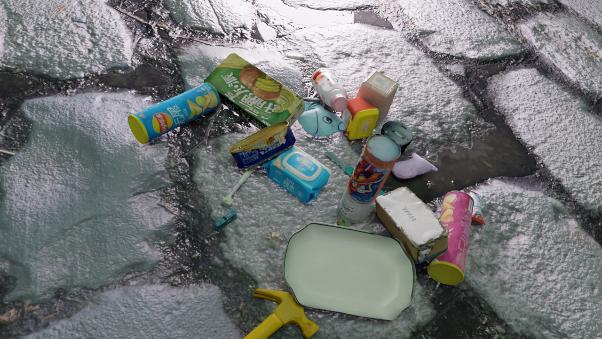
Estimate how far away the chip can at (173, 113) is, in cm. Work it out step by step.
Edges: (132, 132), (216, 90)
Real size across the line of sight ~ 22.1 cm
Apparent size = sqrt((216 - 132)**2 + (132 - 90)**2) = 94 px
Focal length ~ 430 px
Depth = focal length * real size / apparent size = 430 * 22.1 / 94 = 101.1 cm
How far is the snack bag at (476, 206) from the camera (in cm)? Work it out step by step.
Edges: (473, 191), (478, 223)
Real size across the line of sight ~ 7.6 cm
Apparent size = sqrt((478 - 473)**2 + (223 - 191)**2) = 32 px
Depth = focal length * real size / apparent size = 430 * 7.6 / 32 = 102.1 cm
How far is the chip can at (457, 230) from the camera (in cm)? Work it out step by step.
Edges: (457, 191), (444, 284)
Real size across the line of sight ~ 20.4 cm
Apparent size = sqrt((457 - 444)**2 + (284 - 191)**2) = 94 px
Depth = focal length * real size / apparent size = 430 * 20.4 / 94 = 93.3 cm
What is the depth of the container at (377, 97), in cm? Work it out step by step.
Edges: (397, 86), (375, 123)
Real size across the line of sight ~ 11.7 cm
Apparent size = sqrt((397 - 375)**2 + (123 - 86)**2) = 43 px
Depth = focal length * real size / apparent size = 430 * 11.7 / 43 = 117.0 cm
